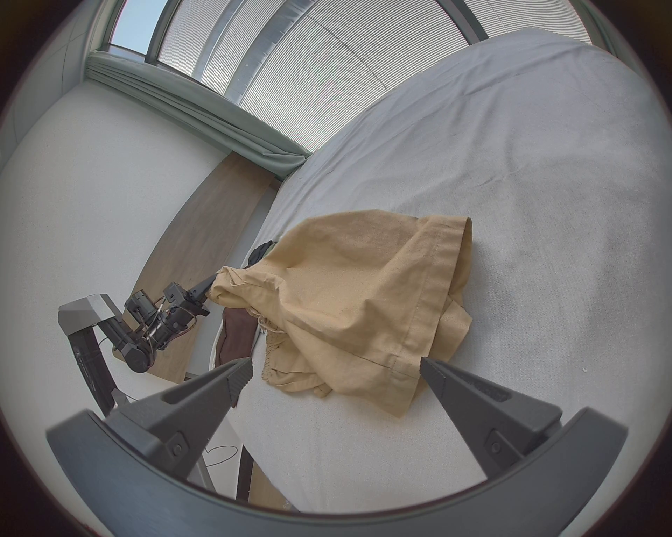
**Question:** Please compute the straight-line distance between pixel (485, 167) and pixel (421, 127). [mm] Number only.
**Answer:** 235

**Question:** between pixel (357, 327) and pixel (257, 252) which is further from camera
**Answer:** pixel (257, 252)

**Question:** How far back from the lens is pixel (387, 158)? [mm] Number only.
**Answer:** 356

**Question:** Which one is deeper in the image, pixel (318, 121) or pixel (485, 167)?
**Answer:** pixel (318, 121)

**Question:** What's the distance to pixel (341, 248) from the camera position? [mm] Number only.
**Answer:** 220

